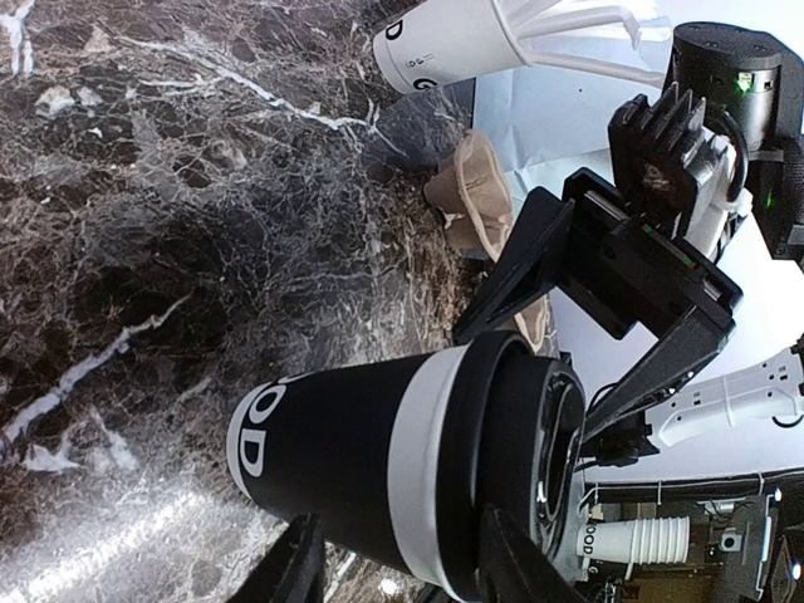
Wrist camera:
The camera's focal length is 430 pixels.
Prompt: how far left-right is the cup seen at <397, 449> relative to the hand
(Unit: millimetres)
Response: Left by 1 millimetre.

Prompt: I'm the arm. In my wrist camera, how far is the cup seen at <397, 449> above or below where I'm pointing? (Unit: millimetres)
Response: Up by 7 millimetres.

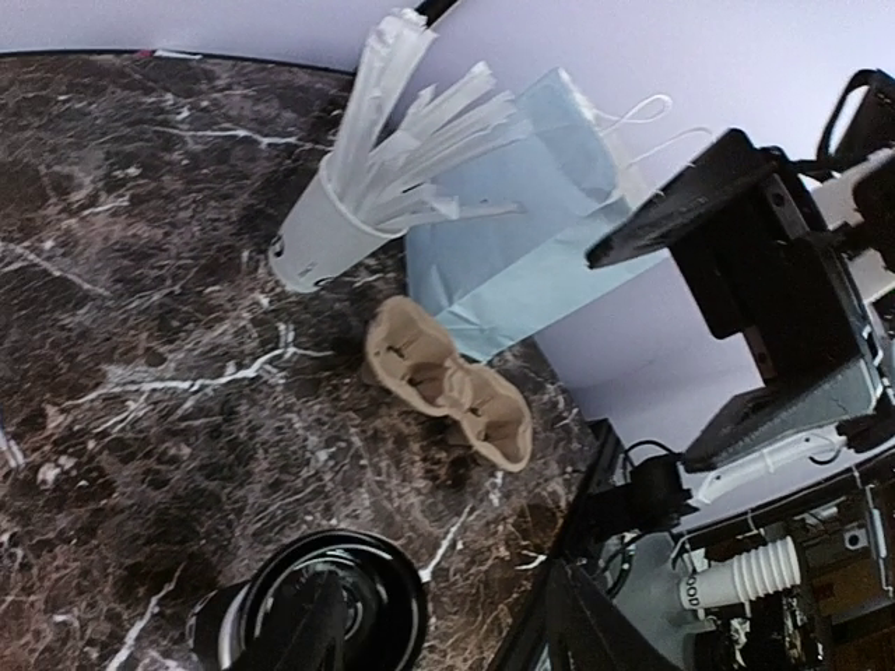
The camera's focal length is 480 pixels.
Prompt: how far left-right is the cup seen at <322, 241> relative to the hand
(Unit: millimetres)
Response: Left by 92 millimetres.

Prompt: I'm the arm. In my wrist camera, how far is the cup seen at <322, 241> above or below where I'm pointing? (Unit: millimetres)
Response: Up by 9 millimetres.

